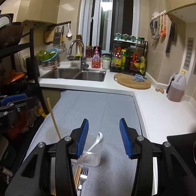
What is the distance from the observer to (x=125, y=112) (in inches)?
19.76

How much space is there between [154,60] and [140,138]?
870 millimetres

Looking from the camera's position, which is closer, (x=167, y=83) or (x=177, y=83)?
(x=177, y=83)

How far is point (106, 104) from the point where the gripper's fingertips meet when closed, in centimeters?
43.8

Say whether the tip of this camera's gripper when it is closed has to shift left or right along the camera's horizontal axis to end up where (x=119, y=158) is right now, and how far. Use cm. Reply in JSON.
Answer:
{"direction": "right", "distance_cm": 7.0}

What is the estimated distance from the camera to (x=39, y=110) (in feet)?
2.708

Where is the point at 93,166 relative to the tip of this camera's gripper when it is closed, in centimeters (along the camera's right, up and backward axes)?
(-3.0, -20.2, -13.2)

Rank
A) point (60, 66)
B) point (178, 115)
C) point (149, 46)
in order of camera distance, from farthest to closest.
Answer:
point (60, 66)
point (149, 46)
point (178, 115)

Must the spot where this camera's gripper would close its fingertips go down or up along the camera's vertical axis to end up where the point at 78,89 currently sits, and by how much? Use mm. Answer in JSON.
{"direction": "up", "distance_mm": 103}

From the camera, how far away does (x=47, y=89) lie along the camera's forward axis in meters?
0.746

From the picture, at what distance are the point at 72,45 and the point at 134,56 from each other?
2.142 ft

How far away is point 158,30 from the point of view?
0.526 metres

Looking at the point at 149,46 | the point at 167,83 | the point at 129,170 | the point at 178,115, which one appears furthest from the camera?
the point at 149,46

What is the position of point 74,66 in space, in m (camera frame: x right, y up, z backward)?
(-0.310, 0.420, -1.160)

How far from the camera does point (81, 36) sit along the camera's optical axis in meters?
1.043

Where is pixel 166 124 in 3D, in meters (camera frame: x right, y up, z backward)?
(0.342, -0.133, -0.353)

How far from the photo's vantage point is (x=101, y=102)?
58.4cm

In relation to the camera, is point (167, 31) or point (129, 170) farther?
point (167, 31)

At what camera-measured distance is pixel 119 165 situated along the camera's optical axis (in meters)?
0.261

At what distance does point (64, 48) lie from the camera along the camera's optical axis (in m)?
1.057

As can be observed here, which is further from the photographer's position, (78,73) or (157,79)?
(78,73)

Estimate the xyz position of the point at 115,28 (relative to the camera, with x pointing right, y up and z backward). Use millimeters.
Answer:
(208, 891, -928)

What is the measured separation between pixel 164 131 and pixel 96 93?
1.673 feet

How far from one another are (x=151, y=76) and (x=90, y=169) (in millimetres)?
890

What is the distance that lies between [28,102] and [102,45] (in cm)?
120.8

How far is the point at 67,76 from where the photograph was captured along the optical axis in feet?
3.696

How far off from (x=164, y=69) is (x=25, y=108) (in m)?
0.848
